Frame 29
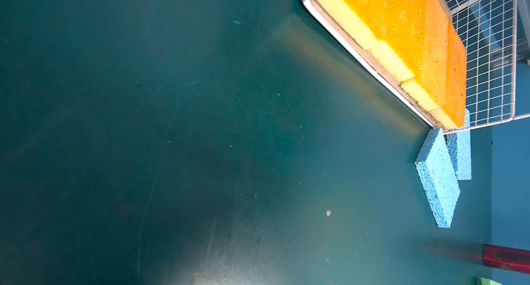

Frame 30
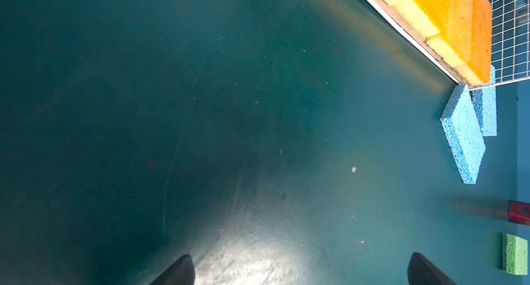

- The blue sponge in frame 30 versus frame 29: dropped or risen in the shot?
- risen
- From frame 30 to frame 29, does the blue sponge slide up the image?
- no
